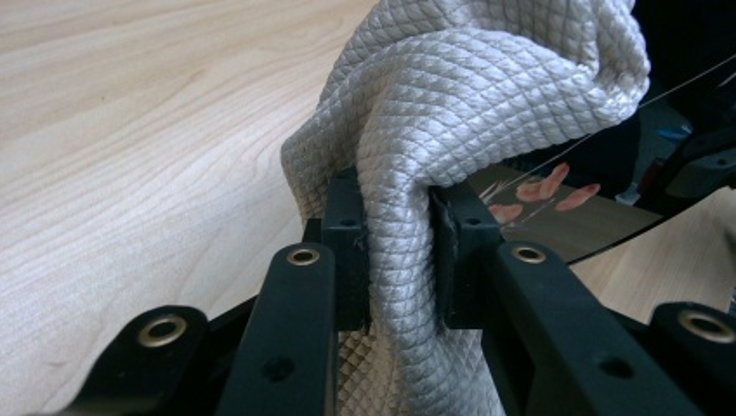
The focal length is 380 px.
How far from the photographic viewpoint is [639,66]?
8.3cm

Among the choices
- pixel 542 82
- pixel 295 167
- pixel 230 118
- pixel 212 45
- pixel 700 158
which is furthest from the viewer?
pixel 212 45

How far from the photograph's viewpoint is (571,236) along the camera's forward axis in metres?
0.185

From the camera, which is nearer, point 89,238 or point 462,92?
point 462,92

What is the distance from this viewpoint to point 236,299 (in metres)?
0.178

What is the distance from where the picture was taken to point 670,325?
0.199 ft

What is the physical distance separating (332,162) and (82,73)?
7.38 inches

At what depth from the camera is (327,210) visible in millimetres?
87

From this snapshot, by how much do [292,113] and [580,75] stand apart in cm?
18.4

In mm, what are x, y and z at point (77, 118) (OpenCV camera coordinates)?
(-151, -46, 195)

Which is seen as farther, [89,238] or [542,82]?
[89,238]

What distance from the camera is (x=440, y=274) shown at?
89mm

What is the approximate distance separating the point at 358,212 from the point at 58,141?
0.186m

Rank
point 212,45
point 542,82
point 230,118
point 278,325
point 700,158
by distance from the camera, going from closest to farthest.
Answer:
point 278,325
point 542,82
point 700,158
point 230,118
point 212,45

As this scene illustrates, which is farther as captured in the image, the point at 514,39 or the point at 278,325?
the point at 514,39

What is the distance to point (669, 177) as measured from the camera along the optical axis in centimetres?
16.9

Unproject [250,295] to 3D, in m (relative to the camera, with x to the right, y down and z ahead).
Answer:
(-0.055, 0.043, 0.180)

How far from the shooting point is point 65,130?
190 millimetres

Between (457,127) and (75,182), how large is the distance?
187mm

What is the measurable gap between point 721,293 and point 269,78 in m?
0.359

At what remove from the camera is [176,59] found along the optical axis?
0.231 meters

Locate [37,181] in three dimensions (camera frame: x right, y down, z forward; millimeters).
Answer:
(-155, -12, 176)

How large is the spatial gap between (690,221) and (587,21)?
0.315 metres
